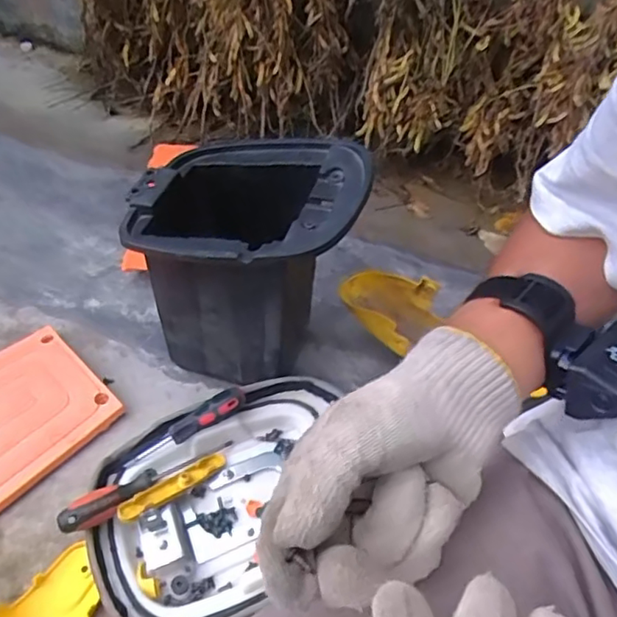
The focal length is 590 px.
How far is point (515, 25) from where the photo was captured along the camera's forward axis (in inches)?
47.12

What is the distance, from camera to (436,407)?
0.284m

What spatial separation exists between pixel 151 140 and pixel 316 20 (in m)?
0.460

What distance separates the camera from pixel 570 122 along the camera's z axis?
1136 millimetres

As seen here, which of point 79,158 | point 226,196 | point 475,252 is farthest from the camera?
point 79,158

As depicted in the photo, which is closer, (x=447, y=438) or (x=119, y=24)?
(x=447, y=438)

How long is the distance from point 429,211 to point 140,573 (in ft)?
2.833

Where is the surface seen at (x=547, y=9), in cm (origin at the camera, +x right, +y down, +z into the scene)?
(46.7, -58.4, 114.8)

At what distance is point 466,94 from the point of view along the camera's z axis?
1.225m

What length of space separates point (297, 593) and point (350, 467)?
0.054 m

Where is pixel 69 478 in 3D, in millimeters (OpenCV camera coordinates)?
(-318, 226, 782)

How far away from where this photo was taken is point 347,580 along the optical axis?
9.04 inches

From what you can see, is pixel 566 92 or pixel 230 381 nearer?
pixel 230 381

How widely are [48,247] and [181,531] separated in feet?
2.113

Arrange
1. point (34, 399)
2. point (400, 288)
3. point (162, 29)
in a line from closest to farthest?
point (34, 399), point (400, 288), point (162, 29)

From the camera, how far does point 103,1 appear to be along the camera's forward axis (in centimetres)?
133.8

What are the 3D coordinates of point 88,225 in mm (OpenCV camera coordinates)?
(-414, -156, 1106)

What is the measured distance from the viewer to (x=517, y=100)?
4.007ft

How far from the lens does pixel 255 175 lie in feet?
2.428

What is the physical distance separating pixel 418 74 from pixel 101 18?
74.0 cm

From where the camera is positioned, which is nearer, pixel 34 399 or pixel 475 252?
pixel 34 399

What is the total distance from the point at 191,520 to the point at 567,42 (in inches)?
43.90

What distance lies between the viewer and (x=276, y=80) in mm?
1331
